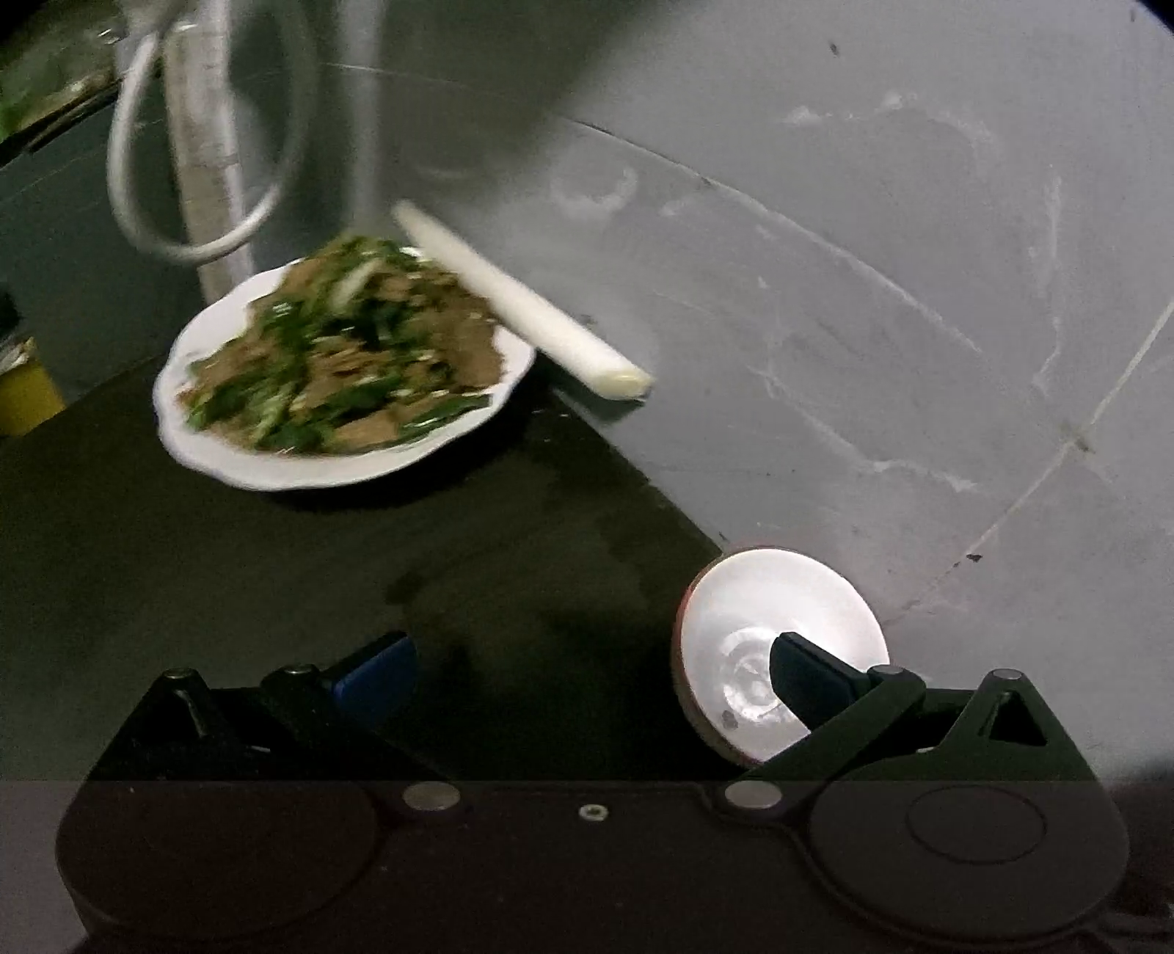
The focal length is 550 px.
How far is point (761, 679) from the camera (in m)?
0.18
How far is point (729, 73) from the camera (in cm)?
13.5
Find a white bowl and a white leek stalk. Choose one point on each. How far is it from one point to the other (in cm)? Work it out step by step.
White bowl: at (764, 617), depth ≈ 19.2 cm
White leek stalk: at (514, 301), depth ≈ 25.2 cm
Difference across the image ≈ 17.3 cm
Depth difference = 25.2 - 19.2 = 6.0 cm
Total distance = √(difference across the image² + depth difference²) = √(17.3² + 6.0²) = 18.3 cm
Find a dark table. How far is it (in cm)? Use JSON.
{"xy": [221, 573], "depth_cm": 19.7}
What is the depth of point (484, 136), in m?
0.24
